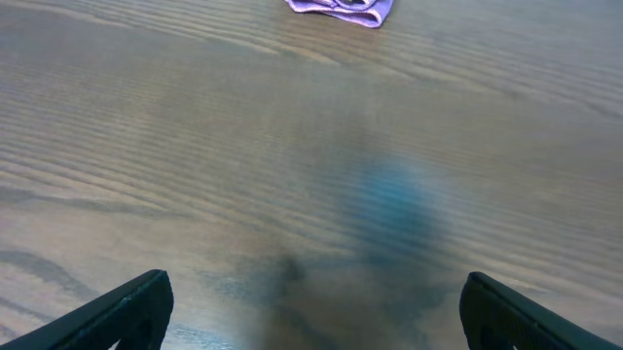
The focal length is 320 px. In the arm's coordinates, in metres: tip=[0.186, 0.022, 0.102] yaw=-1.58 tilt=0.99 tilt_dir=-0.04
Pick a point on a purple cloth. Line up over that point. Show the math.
Purple cloth: pixel (355, 15)
Where the gripper would land: (301, 325)
Error right in the picture ≈ 0.047 m
Error up in the picture ≈ 0.301 m
Picture right, in the arm's axes = (cos(yaw), sin(yaw)) = (cos(-1.58), sin(-1.58)) = (-0.009, -1.000)
Picture up, in the arm's axes = (-sin(yaw), cos(yaw)) = (1.000, -0.009)
Move = error right × picture right + error up × picture up = 0.047 × (-0.009, -1.000) + 0.301 × (1.000, -0.009) = (0.301, -0.050) m
Target = tip + move = (0.186, 0.022) + (0.301, -0.050) = (0.487, -0.028) m
Distance to move = √(0.301² + (-0.050)²) = 0.305 m
Lined up to begin with (within 0.02 m)? 0.305 ≥ 0.02, so no
